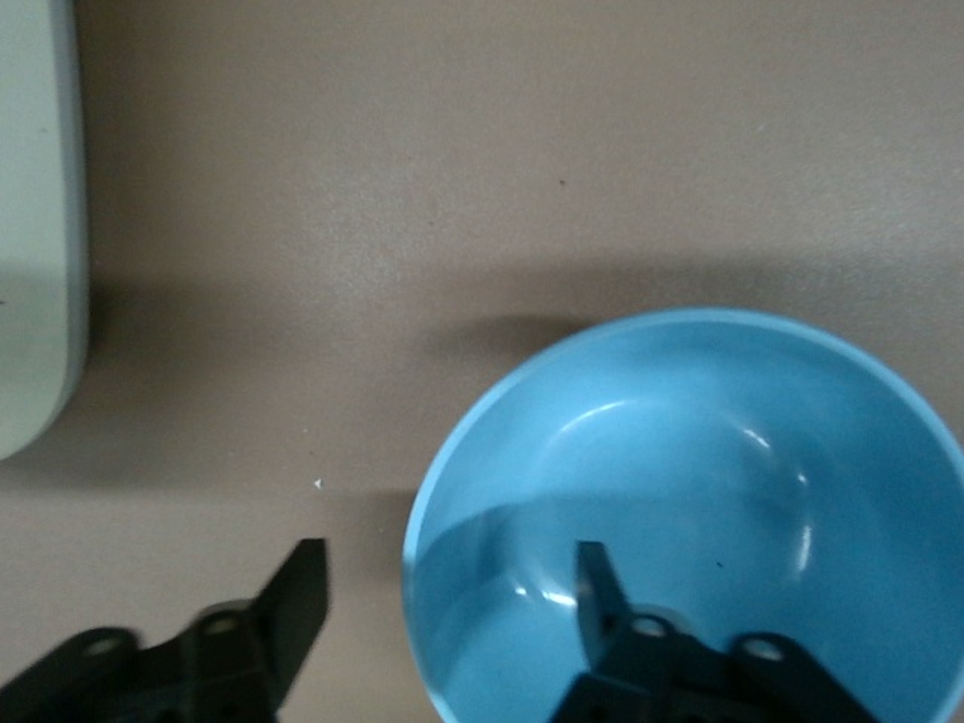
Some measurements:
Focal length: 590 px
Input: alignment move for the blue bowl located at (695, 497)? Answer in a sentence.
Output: To face the blue bowl located at (695, 497) head-on, the hand should translate 0.076m right and 0.019m up.
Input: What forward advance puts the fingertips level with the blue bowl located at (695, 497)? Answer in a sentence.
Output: For the fingertips to be even with the blue bowl located at (695, 497), the arm must advance 0.022m.
